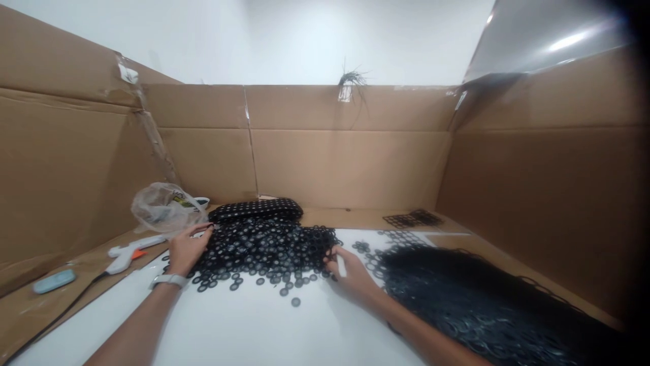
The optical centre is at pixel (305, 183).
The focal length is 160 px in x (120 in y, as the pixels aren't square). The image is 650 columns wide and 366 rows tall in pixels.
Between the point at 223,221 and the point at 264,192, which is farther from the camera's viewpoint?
the point at 264,192

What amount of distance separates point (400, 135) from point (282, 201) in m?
0.570

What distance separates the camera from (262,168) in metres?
0.683

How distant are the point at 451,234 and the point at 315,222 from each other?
49.1 centimetres

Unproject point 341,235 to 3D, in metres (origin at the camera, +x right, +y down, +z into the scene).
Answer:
(0.127, 0.242, 0.568)

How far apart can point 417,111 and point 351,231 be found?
601mm

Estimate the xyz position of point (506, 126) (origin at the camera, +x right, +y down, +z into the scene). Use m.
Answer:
(0.580, -0.216, 0.465)

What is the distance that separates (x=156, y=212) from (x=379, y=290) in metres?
0.722

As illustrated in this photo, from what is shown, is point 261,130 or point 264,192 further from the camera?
point 264,192

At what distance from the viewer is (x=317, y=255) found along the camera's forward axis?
45.3 centimetres

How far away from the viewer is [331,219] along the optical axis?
0.663 metres

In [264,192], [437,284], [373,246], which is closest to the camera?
[437,284]

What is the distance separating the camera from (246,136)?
0.617 m

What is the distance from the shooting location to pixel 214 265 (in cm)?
41.5

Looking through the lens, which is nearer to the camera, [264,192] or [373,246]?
[373,246]

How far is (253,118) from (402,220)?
31.08 inches

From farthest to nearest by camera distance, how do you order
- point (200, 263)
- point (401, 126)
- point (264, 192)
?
point (264, 192), point (401, 126), point (200, 263)

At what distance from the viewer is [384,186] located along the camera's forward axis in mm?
705

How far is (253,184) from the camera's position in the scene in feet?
2.379

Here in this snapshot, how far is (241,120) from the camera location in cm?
58.4

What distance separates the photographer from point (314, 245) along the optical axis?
1.582 feet

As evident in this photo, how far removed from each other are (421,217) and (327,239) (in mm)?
477

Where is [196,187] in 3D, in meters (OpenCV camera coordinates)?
(-0.522, 0.029, 0.774)
